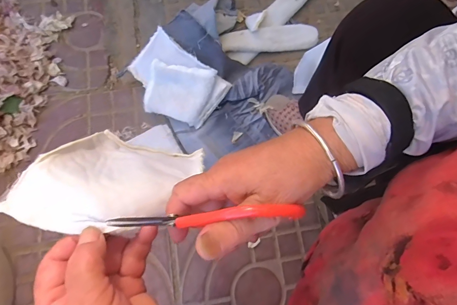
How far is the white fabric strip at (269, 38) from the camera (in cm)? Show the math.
Edges: (221, 43), (318, 35)
Real size ~ 22.2 cm
Apparent size = sqrt((318 - 221)**2 + (43 - 35)**2) = 97 px
Focal length ~ 310 px
Distance = focal length * real size / apparent size = 310 * 22.2 / 97 = 70.9 cm
